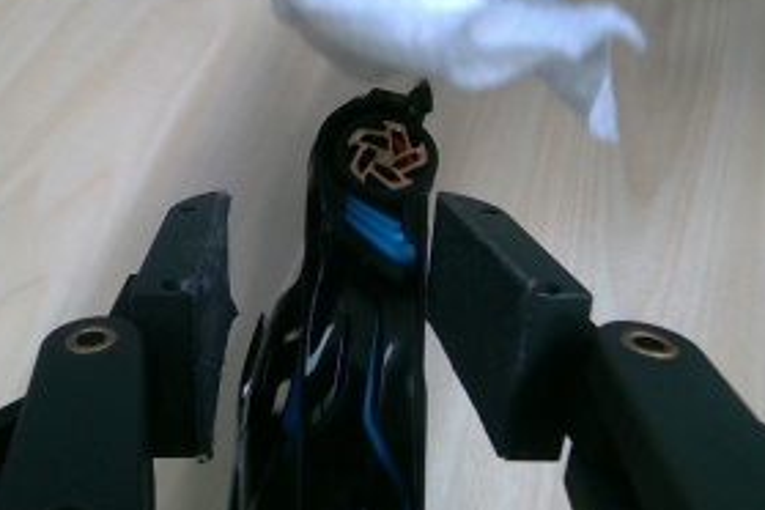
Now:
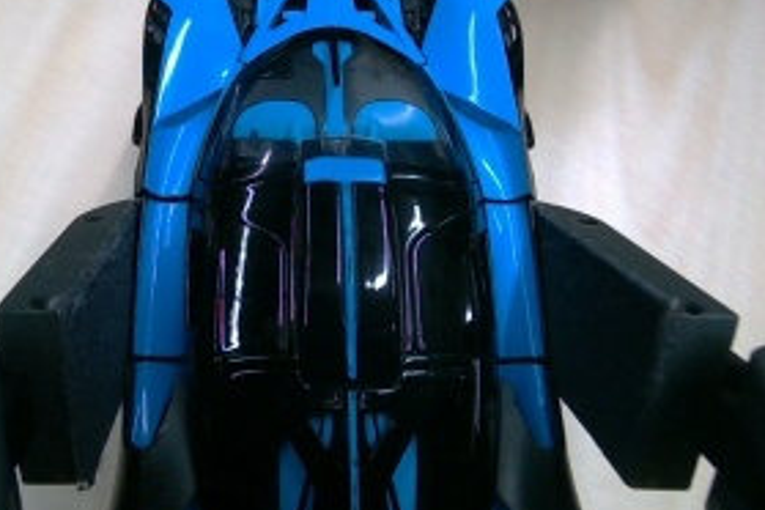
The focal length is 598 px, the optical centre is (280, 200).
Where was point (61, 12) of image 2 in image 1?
[178, 111]
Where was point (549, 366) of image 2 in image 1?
on the gripper
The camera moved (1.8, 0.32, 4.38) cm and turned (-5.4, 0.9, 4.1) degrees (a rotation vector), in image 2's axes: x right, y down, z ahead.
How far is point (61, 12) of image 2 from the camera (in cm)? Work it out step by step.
Same point in image 1: (178, 111)
Lens distortion: small
Without the rotation = (178, 111) rotated by (5.4, -0.9, -4.1) degrees = (158, 60)
Disparity in x = 158 - 61 = 97 px
Pixels from centre = 158 - 280 = -122 px
Depth = (focal length · move right - pixels from centre · move ahead) / disparity = (598 · 1.8 - (-122) · 4.38) / 97 = (1076.4 - (-534.36)) / 97 = 1610.76 / 97 = 16.6 cm
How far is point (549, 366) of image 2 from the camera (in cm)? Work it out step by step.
Same point in image 1: it moves with the camera, so can't triangulate
Depth by eye ≈ 8.0 cm
